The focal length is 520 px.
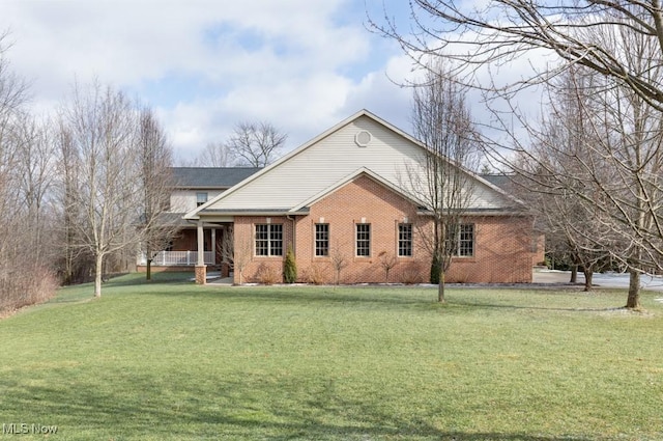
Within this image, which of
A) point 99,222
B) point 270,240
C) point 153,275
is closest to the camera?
point 99,222

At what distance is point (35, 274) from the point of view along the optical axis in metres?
22.5

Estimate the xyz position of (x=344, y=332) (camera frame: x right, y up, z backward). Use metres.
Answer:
(0.29, -2.54, -11.87)

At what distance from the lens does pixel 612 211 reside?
4.25 meters

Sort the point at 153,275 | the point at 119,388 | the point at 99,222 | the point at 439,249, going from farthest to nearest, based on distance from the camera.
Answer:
1. the point at 153,275
2. the point at 99,222
3. the point at 439,249
4. the point at 119,388

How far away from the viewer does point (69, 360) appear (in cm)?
971

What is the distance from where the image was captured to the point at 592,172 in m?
3.51

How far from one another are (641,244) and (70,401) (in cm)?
694

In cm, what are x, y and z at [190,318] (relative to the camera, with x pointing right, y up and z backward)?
(-395, -272, -1463)

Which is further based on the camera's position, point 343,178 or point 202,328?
point 343,178

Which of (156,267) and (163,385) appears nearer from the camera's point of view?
(163,385)

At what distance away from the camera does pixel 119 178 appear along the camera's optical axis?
21.3m

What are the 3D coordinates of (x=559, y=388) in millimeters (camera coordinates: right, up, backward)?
(3164, -2324, -7246)

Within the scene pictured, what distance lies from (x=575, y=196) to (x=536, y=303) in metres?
14.4

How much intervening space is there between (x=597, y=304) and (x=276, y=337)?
11.3m

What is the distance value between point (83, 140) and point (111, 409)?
1692 centimetres

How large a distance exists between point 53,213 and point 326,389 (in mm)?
32586

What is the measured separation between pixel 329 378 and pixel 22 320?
1268 centimetres

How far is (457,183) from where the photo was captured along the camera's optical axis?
16.8m

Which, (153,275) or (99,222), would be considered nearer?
(99,222)

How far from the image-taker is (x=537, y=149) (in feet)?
14.8

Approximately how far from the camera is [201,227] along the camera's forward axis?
26750mm

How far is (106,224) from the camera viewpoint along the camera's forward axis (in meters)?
21.3
